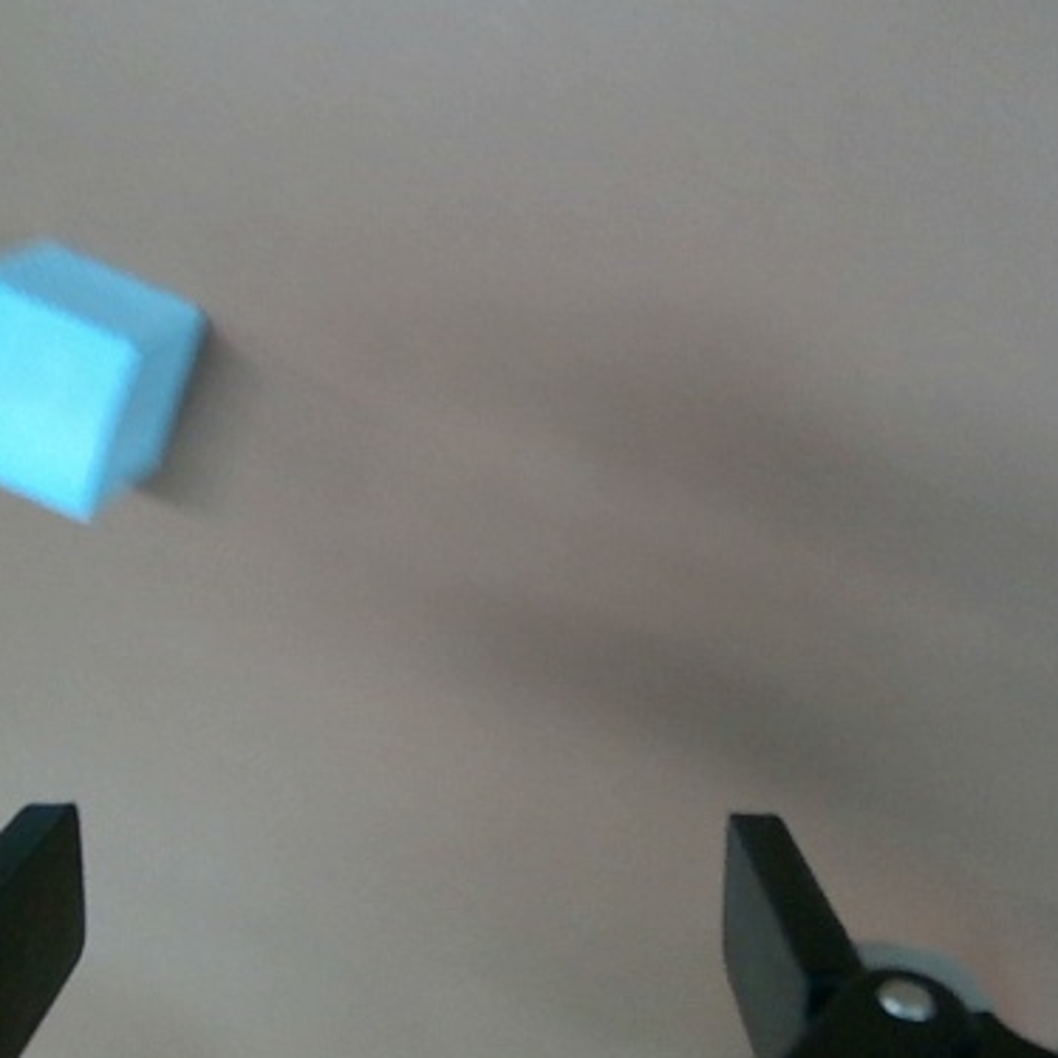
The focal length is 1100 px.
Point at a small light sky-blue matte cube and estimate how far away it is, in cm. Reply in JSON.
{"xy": [66, 357], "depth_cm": 33.2}
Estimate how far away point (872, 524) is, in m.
0.381
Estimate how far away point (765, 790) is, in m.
0.417
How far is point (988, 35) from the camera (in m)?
0.330
